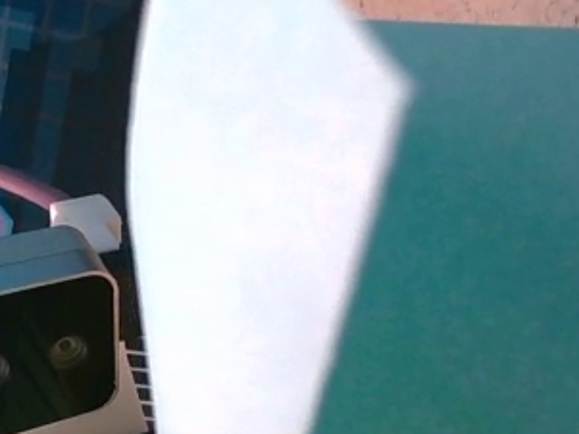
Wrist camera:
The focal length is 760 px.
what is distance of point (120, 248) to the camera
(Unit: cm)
Close to 17 centimeters.

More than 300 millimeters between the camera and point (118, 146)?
Yes

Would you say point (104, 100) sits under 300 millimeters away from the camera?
No

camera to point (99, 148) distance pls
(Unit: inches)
Estimated at 28 inches.

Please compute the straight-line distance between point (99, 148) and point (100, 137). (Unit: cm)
About 1 centimeter, straight-line.

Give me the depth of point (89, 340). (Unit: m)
Roughly 0.17 meters.

